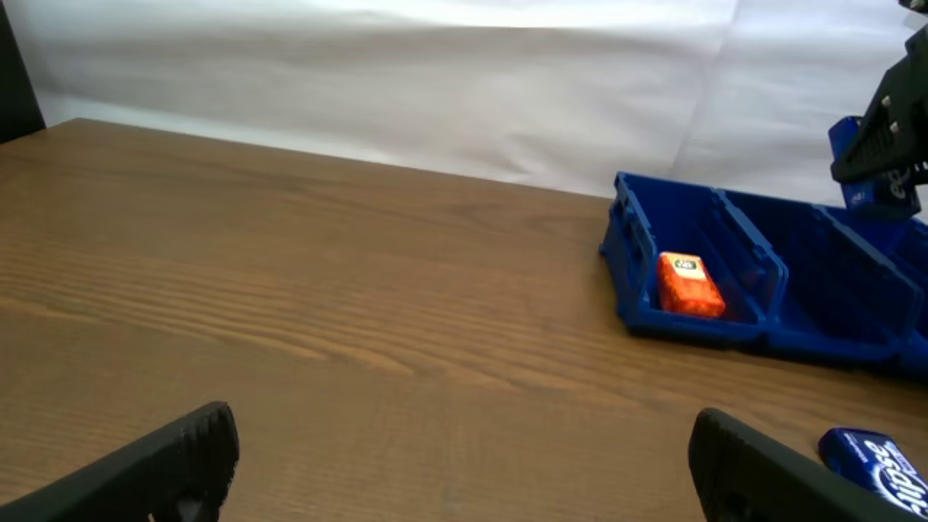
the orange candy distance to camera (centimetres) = 37.0
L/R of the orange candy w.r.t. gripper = right
